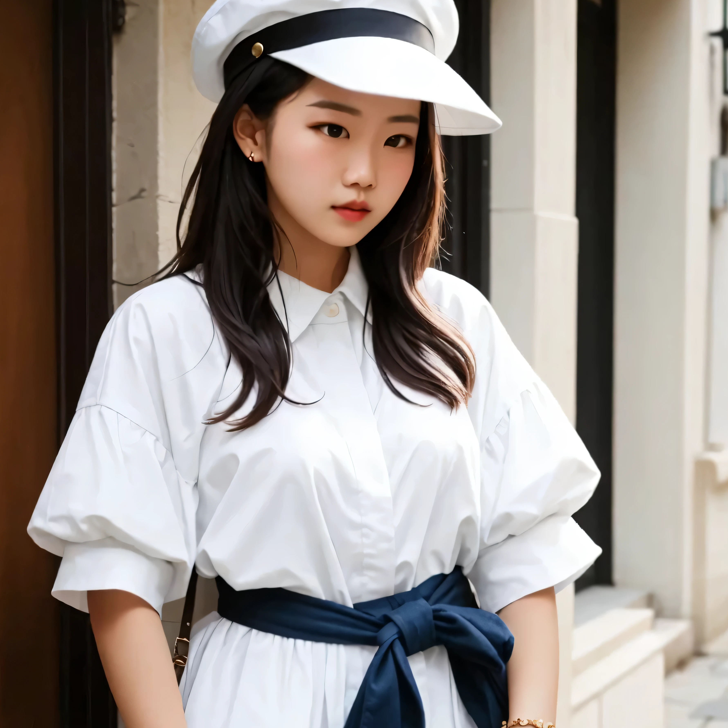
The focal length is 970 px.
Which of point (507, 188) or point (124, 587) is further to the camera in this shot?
point (507, 188)

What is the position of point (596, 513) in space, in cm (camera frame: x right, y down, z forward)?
(107, 69, 449)

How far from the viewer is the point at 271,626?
144cm

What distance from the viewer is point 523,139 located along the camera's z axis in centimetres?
285

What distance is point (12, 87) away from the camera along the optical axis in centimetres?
181

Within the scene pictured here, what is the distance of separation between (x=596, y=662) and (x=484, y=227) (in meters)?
1.68

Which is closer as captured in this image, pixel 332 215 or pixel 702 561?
pixel 332 215

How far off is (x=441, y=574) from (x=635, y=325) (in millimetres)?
3274

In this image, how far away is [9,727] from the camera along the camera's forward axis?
187cm

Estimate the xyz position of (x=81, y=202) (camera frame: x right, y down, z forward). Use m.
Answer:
(-0.56, -0.32, 1.91)

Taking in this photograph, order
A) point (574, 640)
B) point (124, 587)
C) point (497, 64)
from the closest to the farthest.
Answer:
point (124, 587), point (497, 64), point (574, 640)

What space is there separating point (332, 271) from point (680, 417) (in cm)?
326

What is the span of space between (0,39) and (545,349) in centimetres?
176

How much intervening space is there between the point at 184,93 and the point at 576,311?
8.04ft

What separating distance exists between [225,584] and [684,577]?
3543 millimetres

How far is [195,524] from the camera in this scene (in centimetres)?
143

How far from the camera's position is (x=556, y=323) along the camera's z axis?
9.75 ft

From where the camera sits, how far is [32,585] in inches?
74.8

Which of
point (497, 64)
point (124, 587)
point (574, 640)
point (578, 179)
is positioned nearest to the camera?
point (124, 587)

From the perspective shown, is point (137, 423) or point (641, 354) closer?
point (137, 423)

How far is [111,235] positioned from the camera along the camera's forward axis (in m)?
1.91

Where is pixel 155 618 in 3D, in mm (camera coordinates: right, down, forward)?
(-291, 355, 1351)

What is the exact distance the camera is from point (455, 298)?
1.68 m
